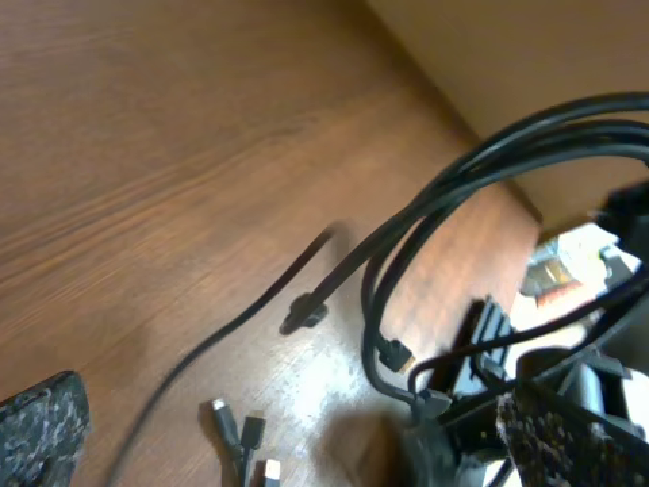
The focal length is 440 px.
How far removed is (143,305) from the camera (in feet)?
1.09

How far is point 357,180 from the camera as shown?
56.0 centimetres

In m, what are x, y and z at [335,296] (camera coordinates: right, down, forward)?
(0.011, 0.054, 0.450)

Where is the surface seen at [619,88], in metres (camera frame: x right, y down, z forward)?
(0.464, -0.243, 0.704)

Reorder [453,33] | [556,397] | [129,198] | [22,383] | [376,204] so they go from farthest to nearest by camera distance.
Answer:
1. [453,33]
2. [376,204]
3. [129,198]
4. [22,383]
5. [556,397]

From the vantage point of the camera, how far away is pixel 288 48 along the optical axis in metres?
0.60

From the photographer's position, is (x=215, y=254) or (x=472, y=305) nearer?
(x=215, y=254)

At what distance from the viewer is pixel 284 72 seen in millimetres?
572

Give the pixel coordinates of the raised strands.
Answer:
(522, 142)

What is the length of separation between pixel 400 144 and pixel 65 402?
2.068 ft

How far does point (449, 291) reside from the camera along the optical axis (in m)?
0.57

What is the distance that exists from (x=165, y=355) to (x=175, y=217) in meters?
0.12

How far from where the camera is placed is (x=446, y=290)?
1.864 feet

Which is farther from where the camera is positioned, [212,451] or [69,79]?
[69,79]

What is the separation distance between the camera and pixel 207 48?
1.654 feet

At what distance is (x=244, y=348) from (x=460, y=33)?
2.279 feet

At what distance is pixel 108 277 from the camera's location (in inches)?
12.80

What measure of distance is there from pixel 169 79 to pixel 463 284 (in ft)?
1.44
